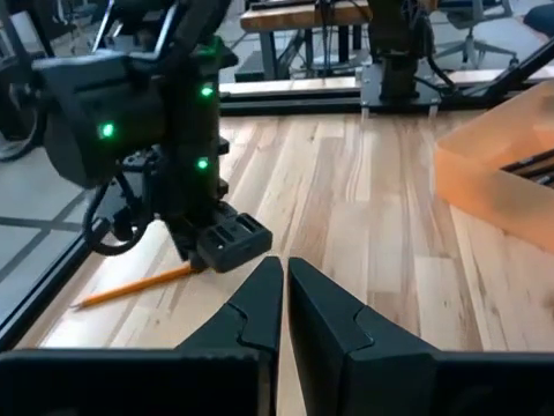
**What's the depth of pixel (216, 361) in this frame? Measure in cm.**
3.5cm

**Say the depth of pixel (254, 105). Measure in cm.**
71.4cm

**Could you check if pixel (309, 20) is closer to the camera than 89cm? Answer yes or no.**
no

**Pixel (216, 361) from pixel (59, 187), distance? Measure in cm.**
284.3cm

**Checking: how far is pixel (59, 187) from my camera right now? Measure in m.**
2.457m

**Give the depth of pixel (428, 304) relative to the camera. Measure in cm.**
33.7cm

